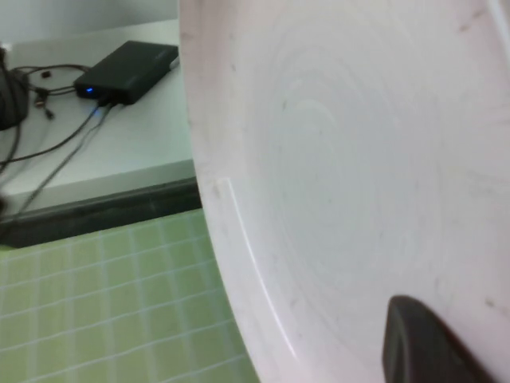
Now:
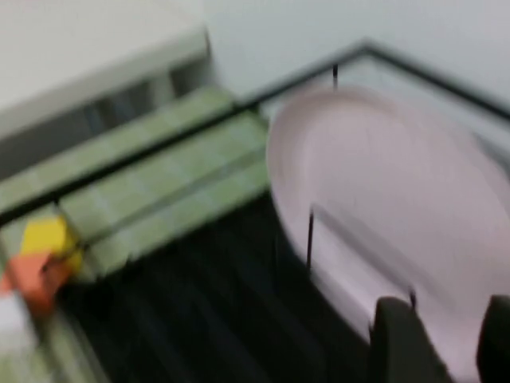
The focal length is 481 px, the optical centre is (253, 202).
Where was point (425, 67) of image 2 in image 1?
out of view
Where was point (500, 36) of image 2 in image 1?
out of view
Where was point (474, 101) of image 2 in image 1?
out of view
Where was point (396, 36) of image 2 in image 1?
out of view
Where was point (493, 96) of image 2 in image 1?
out of view
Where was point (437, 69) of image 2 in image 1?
out of view
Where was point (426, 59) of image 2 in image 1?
out of view
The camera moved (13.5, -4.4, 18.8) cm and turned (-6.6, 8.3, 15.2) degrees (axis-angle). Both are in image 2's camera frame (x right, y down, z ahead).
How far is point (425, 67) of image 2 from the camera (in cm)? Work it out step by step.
Match in image 1: out of view, so can't triangulate
Depth ≈ 33.9 cm
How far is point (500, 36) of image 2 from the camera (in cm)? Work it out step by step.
Match in image 1: out of view, so can't triangulate
Depth ≈ 27.8 cm
